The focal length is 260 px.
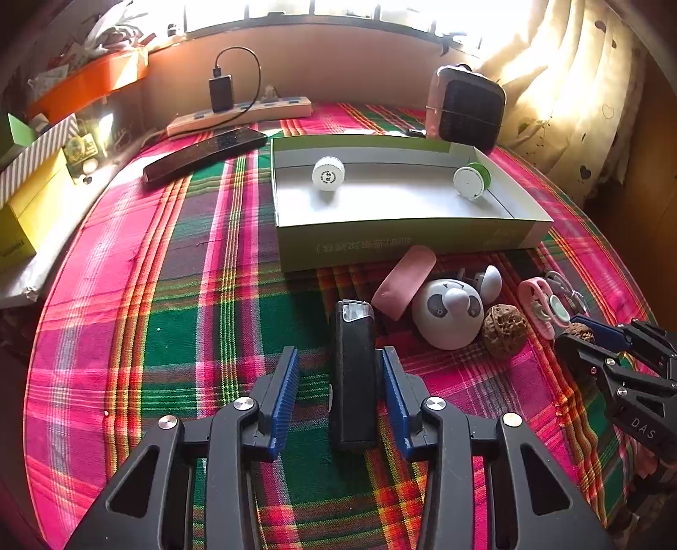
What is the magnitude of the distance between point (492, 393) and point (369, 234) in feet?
0.383

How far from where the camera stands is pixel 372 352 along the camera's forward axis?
4.27 inches

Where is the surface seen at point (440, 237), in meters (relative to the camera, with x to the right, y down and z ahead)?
(0.069, -0.033, 0.163)

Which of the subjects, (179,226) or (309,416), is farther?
(179,226)

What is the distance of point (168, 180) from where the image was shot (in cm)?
22.6

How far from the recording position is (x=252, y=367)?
0.123 meters

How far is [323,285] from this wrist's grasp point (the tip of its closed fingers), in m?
0.046

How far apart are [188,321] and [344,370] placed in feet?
0.319

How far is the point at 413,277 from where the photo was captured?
0.449 ft

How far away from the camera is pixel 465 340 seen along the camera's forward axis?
0.131 metres

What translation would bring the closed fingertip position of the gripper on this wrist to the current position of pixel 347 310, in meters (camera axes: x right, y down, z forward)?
(0.004, -0.024, -0.014)

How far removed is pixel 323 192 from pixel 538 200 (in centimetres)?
30.7

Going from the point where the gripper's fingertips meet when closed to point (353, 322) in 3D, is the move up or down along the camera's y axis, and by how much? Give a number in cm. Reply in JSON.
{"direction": "up", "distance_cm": 2.0}

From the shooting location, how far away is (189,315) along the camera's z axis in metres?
0.137

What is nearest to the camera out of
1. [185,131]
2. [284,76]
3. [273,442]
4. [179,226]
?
[273,442]

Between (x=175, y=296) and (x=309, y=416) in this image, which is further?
(x=175, y=296)

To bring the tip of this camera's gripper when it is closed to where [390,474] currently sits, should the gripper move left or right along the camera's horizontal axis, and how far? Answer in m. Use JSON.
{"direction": "right", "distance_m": 0.024}

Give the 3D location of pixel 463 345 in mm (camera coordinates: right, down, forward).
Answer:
(70, 32, 132)

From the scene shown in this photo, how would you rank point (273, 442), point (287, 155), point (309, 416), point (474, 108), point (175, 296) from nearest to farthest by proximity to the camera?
point (273, 442)
point (309, 416)
point (175, 296)
point (287, 155)
point (474, 108)

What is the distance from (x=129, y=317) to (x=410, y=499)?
7.61 inches

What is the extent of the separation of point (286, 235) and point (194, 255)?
81 mm

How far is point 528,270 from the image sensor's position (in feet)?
0.601

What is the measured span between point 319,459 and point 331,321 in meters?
0.066

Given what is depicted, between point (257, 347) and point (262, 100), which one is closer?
point (257, 347)

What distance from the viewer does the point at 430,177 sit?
25.4cm

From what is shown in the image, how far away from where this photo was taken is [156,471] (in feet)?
0.141

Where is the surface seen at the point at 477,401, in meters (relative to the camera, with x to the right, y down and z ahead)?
(0.075, 0.061, 0.117)
